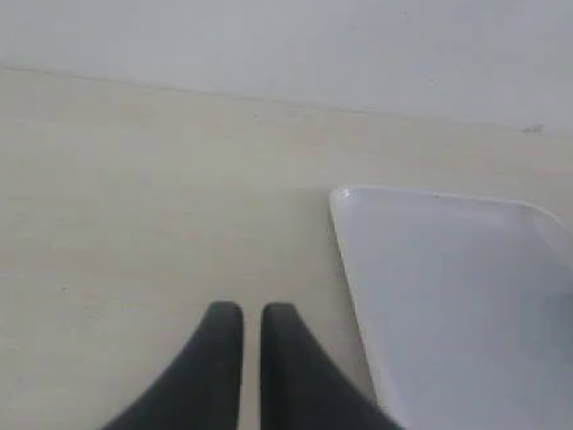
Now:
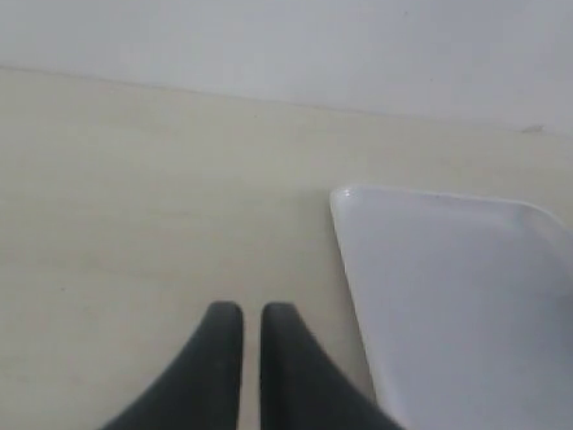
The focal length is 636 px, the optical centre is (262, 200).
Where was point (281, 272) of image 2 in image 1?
[281, 273]
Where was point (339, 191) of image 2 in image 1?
[338, 191]
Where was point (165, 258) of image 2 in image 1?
[165, 259]
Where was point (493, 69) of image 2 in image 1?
[493, 69]
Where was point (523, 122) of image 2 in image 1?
[523, 122]
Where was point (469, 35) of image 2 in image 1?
[469, 36]
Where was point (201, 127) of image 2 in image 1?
[201, 128]
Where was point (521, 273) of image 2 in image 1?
[521, 274]
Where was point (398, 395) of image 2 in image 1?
[397, 395]
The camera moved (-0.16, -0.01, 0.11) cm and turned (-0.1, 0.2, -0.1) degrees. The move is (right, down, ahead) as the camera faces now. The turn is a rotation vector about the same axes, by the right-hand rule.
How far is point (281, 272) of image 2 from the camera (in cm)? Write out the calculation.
Same point in image 1: (281, 273)
Lens distortion: small
Without the rotation = (281, 273) rotated by (0.1, -0.2, 0.1) degrees = (279, 272)
Disparity in x = 279 - 281 = -2 px, too small to triangulate
Depth by eye ≈ 44.7 cm
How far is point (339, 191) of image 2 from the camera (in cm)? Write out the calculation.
Same point in image 1: (338, 191)
Lens distortion: small
Without the rotation = (338, 191) rotated by (0.1, -0.2, 0.1) degrees = (336, 190)
Disparity in x = 336 - 339 = -3 px, too small to triangulate
Depth by eye ≈ 55.2 cm
